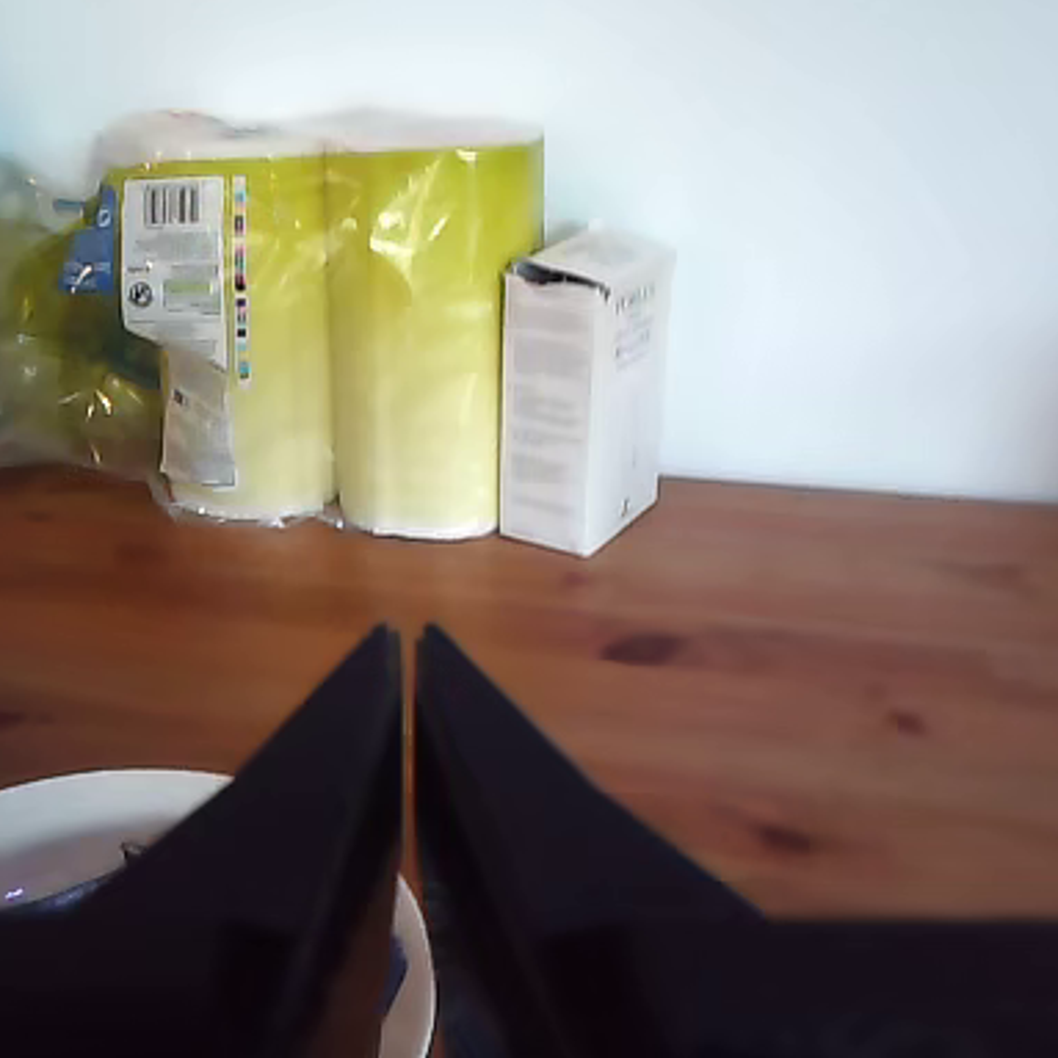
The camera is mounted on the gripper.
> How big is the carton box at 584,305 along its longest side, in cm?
17.1 cm
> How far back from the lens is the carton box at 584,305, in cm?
61.1 cm
